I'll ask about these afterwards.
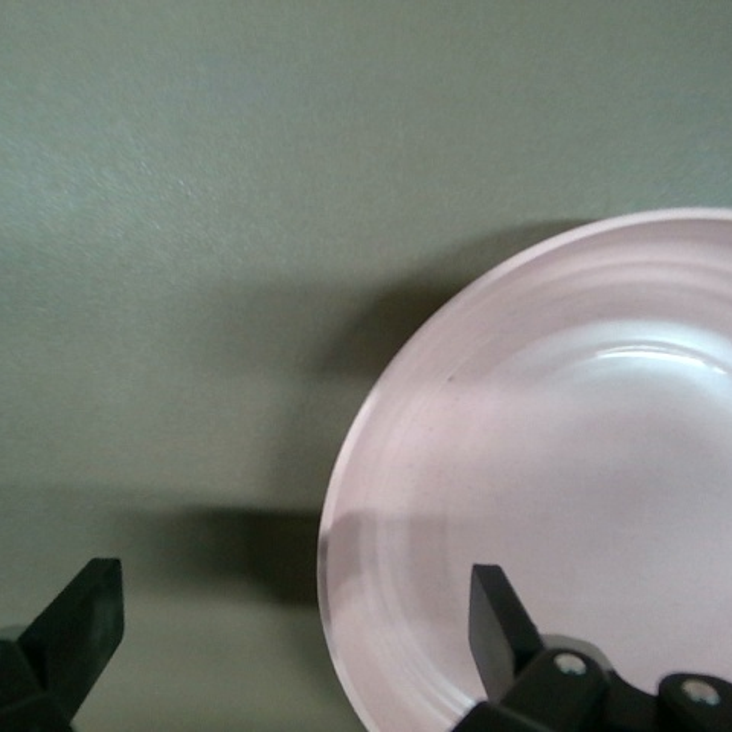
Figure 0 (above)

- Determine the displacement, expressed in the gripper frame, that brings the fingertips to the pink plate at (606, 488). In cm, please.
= right: 9.8, up: 2.2, forward: 2.8
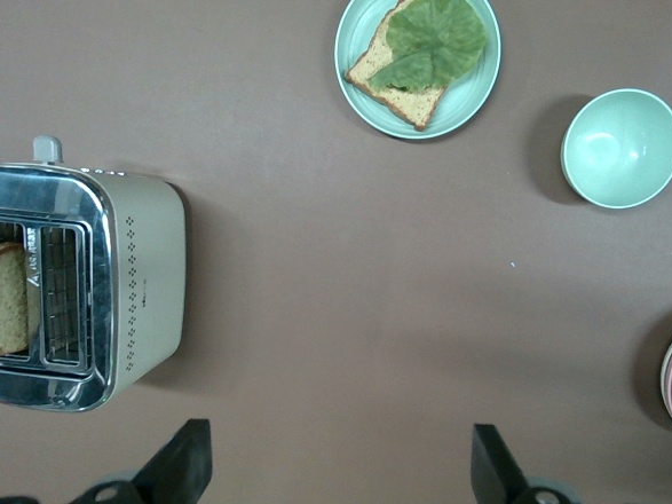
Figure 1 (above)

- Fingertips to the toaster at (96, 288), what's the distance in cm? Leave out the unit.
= 37.6
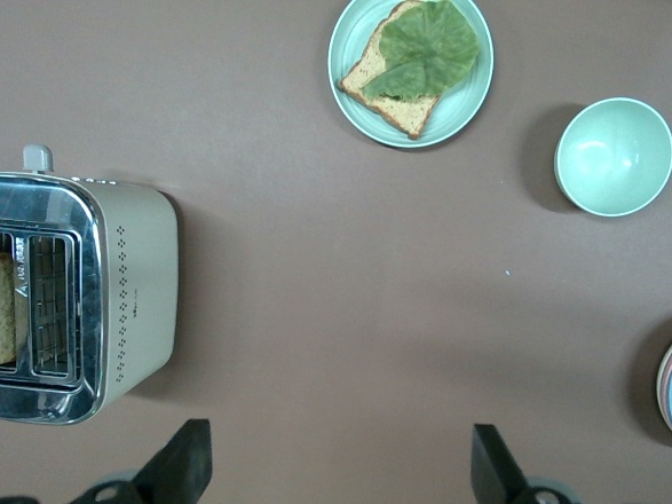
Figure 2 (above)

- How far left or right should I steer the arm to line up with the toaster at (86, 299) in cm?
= left: 26.5
